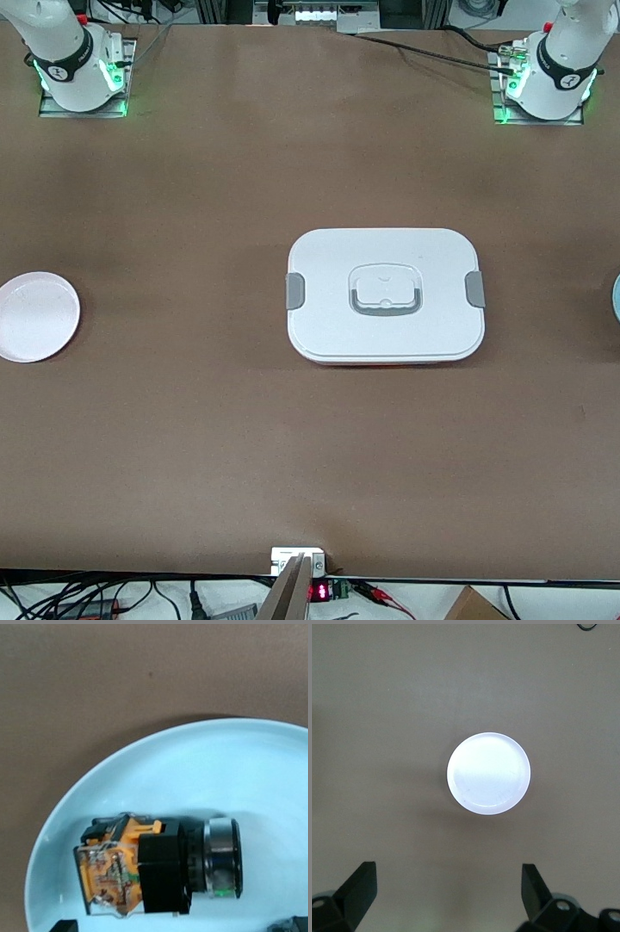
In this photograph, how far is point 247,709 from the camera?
0.162m

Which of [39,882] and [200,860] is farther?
[39,882]

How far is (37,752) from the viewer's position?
6.82 inches

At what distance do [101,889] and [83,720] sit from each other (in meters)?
0.071

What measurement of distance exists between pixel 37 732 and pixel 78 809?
37 mm

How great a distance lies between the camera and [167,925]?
20.0 cm

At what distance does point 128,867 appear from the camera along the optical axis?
0.517 feet

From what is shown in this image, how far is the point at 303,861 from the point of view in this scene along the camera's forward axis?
0.603 ft

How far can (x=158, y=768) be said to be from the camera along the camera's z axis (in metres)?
0.171

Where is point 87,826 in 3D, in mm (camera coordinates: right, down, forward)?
(-30, 22, 180)

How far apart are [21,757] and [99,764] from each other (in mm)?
41

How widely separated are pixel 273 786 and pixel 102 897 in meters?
0.089

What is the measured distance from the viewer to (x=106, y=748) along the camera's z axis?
172 mm

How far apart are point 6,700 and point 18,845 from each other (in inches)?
2.68

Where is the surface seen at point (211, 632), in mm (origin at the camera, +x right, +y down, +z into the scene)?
(23, -58, 152)

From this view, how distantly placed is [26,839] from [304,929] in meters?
0.130

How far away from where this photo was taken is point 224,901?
0.194 m

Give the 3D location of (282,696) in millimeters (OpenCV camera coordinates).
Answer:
(55, -35, 159)

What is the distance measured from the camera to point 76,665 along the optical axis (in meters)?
0.160

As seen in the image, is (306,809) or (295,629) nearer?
(295,629)

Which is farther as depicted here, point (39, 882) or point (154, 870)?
point (39, 882)
